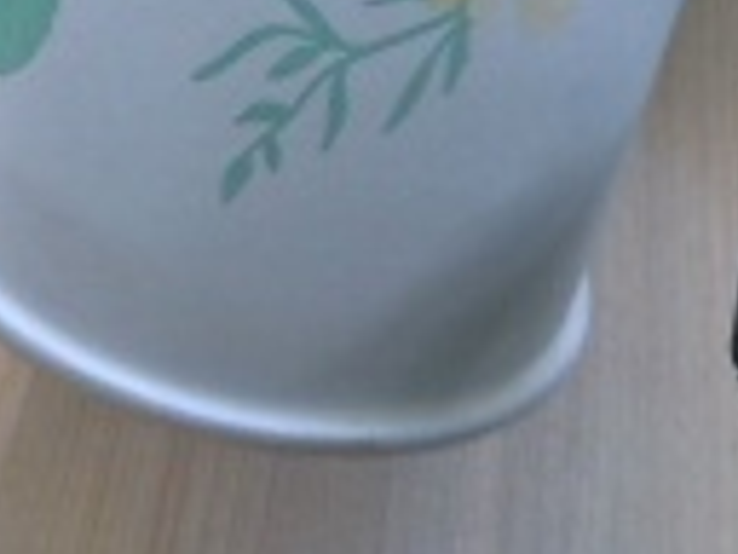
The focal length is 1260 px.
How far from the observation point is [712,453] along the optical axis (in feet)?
0.79

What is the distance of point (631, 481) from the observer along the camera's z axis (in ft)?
0.76

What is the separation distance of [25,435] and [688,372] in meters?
0.12

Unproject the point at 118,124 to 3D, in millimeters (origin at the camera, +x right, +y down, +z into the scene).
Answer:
(-19, -12, 93)

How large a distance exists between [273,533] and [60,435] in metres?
0.04

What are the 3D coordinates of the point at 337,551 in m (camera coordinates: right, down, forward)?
(-0.006, 0.043, 0.204)

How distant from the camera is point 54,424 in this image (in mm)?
193

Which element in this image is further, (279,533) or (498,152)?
(279,533)

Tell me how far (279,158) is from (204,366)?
20 millimetres

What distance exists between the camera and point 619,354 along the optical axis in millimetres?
243

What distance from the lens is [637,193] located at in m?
0.26

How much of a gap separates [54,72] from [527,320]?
45 mm

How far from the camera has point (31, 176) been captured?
0.10 m

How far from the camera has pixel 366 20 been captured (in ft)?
0.29

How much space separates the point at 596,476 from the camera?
9.03 inches

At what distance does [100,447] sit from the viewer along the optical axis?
194mm

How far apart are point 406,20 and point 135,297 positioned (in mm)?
31

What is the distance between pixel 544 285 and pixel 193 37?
1.49 inches

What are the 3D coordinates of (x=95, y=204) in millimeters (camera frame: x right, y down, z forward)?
(-22, -6, 97)
